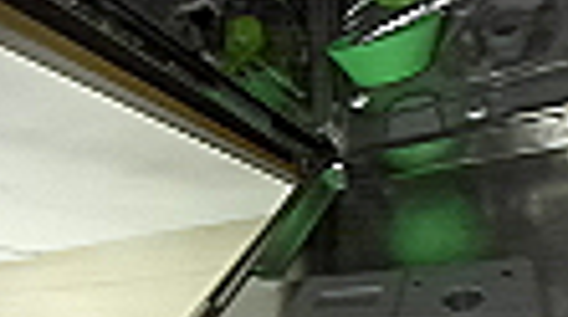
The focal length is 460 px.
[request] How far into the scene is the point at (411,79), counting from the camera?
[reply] About 68.9 centimeters.
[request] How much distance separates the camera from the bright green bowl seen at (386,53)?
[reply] About 65.0 centimeters.
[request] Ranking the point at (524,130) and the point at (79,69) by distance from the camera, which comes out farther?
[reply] The point at (524,130).
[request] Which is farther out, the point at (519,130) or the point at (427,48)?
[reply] The point at (427,48).
